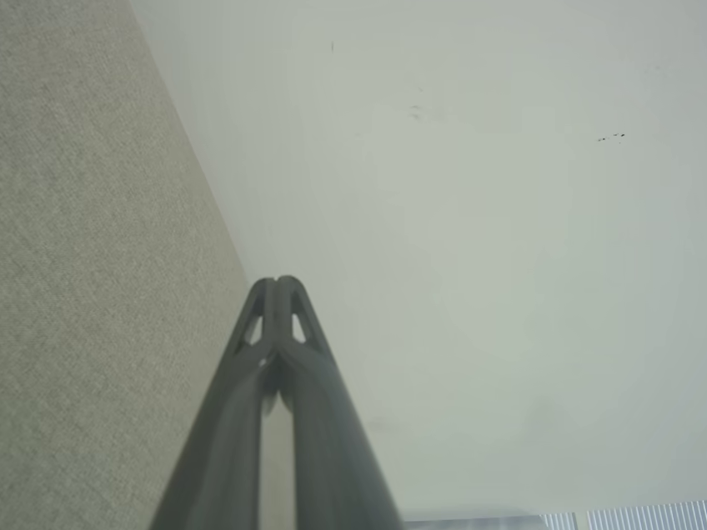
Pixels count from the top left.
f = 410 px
1. Answer this for the image: the spot at <264, 115> closer to the camera than the spot at <625, 327>? Reply YES or NO.
YES
2. Depth of the spot at <388, 330> from the viewer in m? Leave out the unit.
0.801
3. Can you measure the spot at <643, 246> to the spot at <264, 115> in m? Leave out the unit.
0.660
4. Find the depth of the spot at <643, 246>. Answer in m. Leave out the unit.
0.745
5. The spot at <4, 300> vs the spot at <604, 361>, which is nearer the lens?
spot at <4, 300>
6. Camera distance of the spot at <128, 111> in m? Leave out the unit.
0.269
7. Please give distance of the spot at <604, 361> from the spot at <625, 327>. Answer in m. Leave out the unit.
0.096
8. distance from the spot at <388, 330> to the spot at <128, 111> in m? Leave out the unit.
0.623
